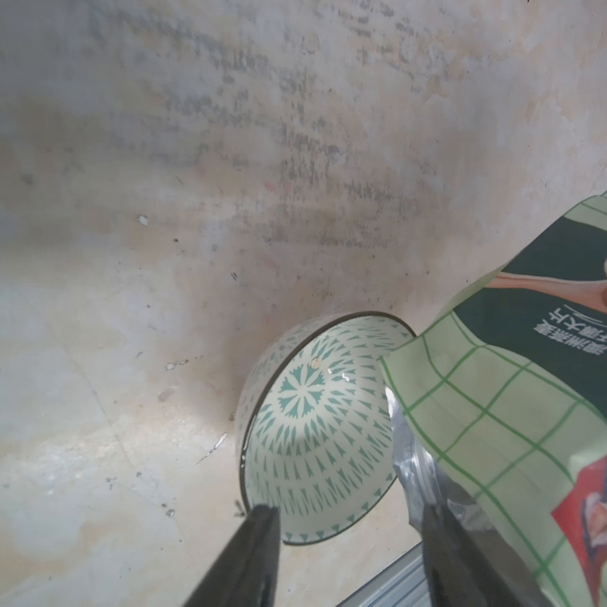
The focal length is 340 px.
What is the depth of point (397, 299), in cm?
26.0
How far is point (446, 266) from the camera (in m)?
0.288
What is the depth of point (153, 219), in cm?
14.8
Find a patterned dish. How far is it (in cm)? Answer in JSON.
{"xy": [310, 418], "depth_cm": 21.8}
